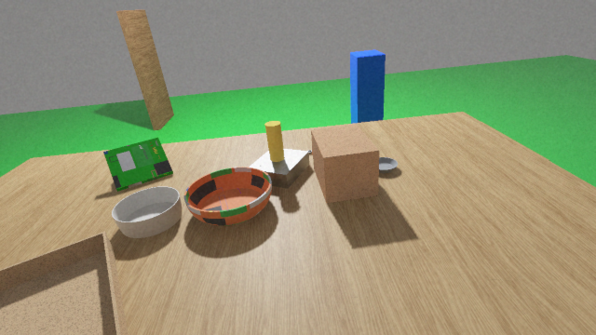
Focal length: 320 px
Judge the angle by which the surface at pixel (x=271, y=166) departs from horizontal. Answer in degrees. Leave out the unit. 1
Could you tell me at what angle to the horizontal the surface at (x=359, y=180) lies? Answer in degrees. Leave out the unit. 90
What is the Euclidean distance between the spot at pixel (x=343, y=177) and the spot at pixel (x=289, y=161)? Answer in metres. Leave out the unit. 0.13
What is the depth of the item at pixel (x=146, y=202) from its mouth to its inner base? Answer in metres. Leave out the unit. 0.03
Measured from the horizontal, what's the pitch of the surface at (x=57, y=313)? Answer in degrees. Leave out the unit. 0
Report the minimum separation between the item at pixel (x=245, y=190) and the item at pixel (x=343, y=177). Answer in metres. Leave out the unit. 0.08
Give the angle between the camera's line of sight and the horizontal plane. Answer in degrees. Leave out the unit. 27
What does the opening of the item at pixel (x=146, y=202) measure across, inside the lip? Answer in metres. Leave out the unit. 0.09
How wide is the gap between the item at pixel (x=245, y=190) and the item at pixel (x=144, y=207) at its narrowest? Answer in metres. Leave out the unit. 0.01
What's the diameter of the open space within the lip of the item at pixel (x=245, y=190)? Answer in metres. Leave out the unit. 0.13
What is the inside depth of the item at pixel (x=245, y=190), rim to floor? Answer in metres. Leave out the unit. 0.03
